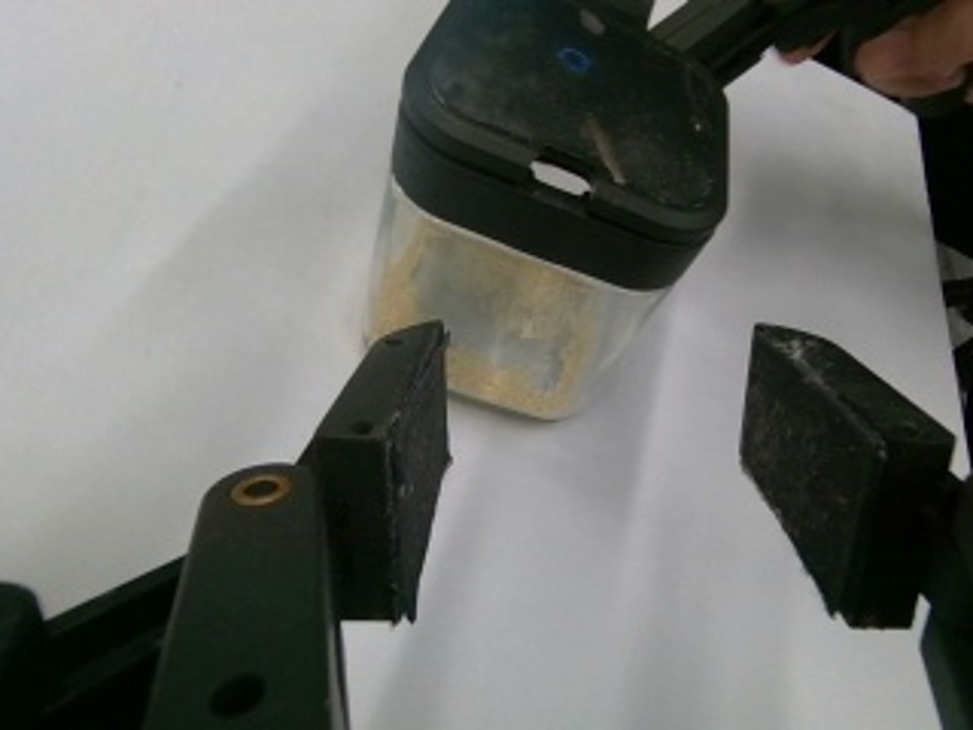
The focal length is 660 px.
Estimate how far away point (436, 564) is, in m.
0.170
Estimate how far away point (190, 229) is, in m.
0.201
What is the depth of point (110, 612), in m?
0.064
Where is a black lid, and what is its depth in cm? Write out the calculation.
Position in the image: (542, 83)
Edges: (408, 70), (724, 196)
Span in the image = sqrt((724 - 408)^2 + (196 - 70)^2) = 340 px
Physical span ≈ 7.3 cm
Depth = focal length * physical span / span in the image = 660 * 7.3 / 340 = 14.2 cm
